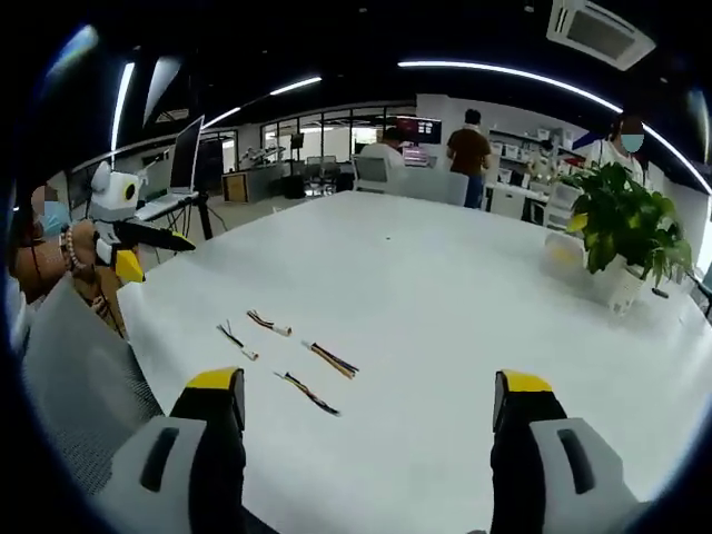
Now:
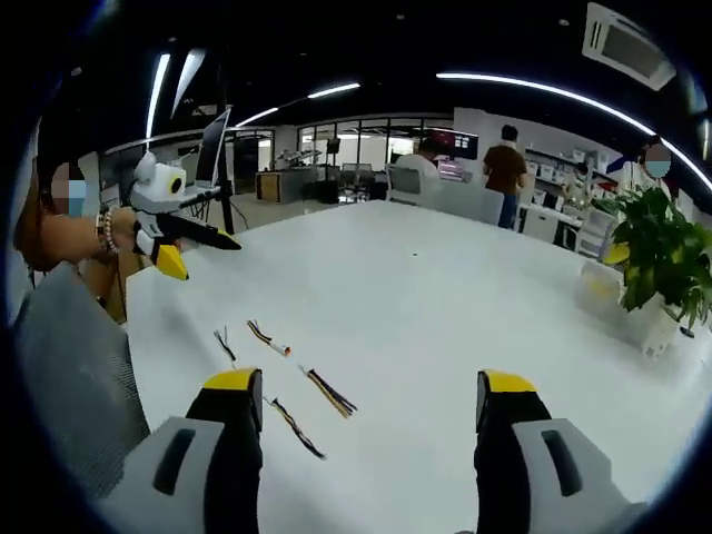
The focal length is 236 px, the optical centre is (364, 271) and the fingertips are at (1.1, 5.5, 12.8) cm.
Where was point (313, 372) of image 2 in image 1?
[316, 345]
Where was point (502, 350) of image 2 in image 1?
[479, 319]
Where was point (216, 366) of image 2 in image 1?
[223, 355]
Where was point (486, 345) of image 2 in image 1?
[464, 314]
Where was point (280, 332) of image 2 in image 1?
[281, 316]
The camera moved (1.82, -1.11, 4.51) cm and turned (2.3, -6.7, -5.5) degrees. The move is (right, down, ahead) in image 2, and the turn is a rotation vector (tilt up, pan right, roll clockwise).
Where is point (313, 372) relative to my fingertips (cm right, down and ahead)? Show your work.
Same point in image 1: (316, 345)
Lens distortion: small
Without the rotation = (316, 345) rotated by (-2.3, 6.7, 5.5) degrees = (336, 350)
Shift in x = 336 - 313 = 23 px
Pixels from centre = 336 - 364 = -28 px
Depth = (focal length · move right - pixels from centre · move ahead) / shift = (236 · 1.82 - (-28) · 4.51) / 23 = (429.52 - (-126.28)) / 23 = 555.8 / 23 = 24.2 cm
Right of the camera ≈ -5.6 cm
Down from the camera ≈ 11.2 cm
From the fingertips = (right, down, depth) - fingertips = (-5.6, 11.2, 24.2) - (1.1, 5.5, 12.8) = (-6.7, 5.7, 11.4) cm
Between the fingers? no
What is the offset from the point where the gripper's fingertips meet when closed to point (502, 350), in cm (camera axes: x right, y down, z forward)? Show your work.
Same point in image 1: (479, 319)
Lens distortion: too large to triangulate
Depth by eye ≈ 27.1 cm
Right of the camera ≈ 19.0 cm
Down from the camera ≈ 10.9 cm
From the fingertips = (right, down, depth) - fingertips = (19.0, 10.9, 27.1) - (1.1, 5.5, 12.8) = (17.9, 5.4, 14.3) cm
Between the fingers? no
